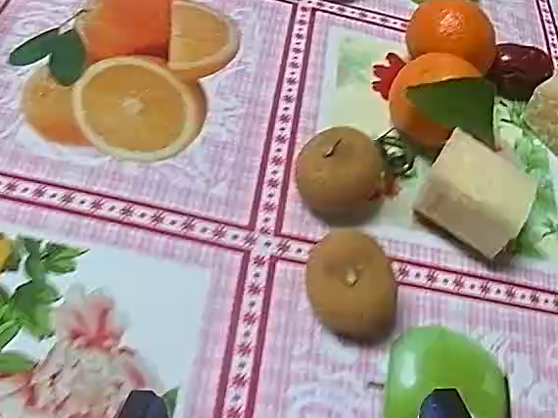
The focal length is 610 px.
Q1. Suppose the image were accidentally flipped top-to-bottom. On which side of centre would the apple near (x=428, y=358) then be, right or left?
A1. Right

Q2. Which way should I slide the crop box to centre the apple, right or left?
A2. Right

